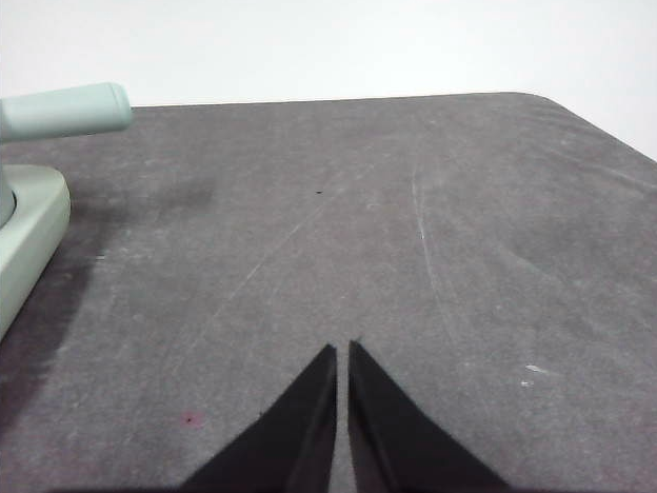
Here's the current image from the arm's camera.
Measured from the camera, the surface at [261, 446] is 76 millimetres away.
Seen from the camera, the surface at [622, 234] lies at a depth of 398 millimetres.
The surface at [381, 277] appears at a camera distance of 347 millimetres.
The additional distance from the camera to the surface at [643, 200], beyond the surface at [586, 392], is 189 millimetres.
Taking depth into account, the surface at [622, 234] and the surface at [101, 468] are 411 millimetres apart.
